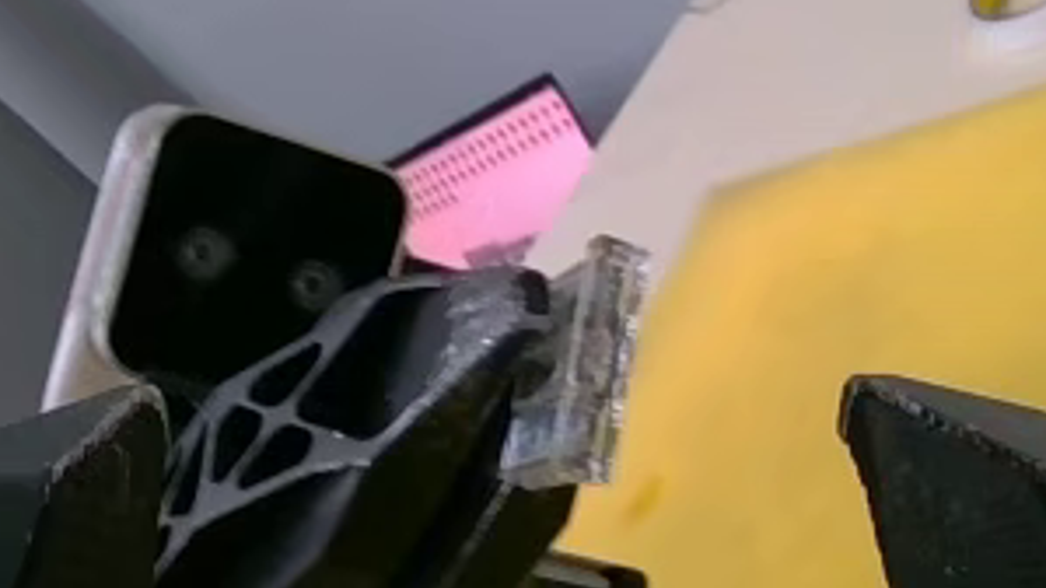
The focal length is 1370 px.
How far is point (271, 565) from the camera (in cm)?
13.4
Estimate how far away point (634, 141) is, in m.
0.765
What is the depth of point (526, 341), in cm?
11.1
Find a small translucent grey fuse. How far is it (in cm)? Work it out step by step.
Position in the image: (585, 369)
Edge pixels: (552, 484), (613, 240)
Size in the image = √((613 − 552)² + (484 − 240)²) = 252 px
True size ≈ 2.0 cm
Distance from the camera = focal length × true size ÷ size in the image = 1370 × 2.0 ÷ 252 = 10.9 cm
